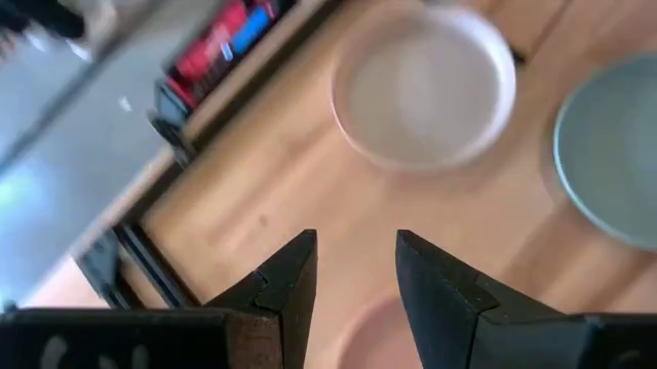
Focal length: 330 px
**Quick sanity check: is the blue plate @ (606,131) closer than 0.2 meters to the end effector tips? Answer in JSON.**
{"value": false}

